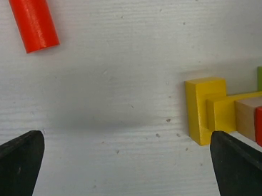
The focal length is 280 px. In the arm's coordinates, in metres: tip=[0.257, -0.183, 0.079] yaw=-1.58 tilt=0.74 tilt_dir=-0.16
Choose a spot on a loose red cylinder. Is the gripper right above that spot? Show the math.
Loose red cylinder: pixel (31, 11)
Spot straight below the gripper: (114, 123)
Error right in the image ≈ -0.057 m
Error up in the image ≈ 0.082 m
Image right, in the arm's axes = (cos(yaw), sin(yaw)) = (cos(-1.58), sin(-1.58)) = (-0.009, -1.000)
Image up, in the arm's axes = (-sin(yaw), cos(yaw)) = (1.000, -0.009)
Move = error right * image right + error up * image up = -0.057 * (-0.009, -1.000) + 0.082 * (1.000, -0.009) = (0.083, 0.056) m
Target = tip + move = (0.257, -0.183) + (0.083, 0.056) = (0.340, -0.127) m
Distance to move = sqrt(0.083^2 + 0.056^2) = 0.100 m
Lined up (within 0.02 m)? 0.100 >= 0.02, so no
